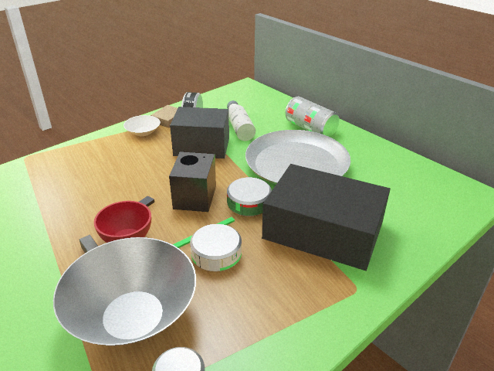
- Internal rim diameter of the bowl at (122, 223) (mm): 88 mm
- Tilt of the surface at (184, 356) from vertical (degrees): 90 degrees
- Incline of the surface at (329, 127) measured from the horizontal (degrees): 90 degrees
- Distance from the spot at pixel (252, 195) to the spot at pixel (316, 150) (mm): 253 mm
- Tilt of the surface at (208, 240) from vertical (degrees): 90 degrees
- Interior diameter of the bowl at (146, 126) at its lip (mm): 83 mm
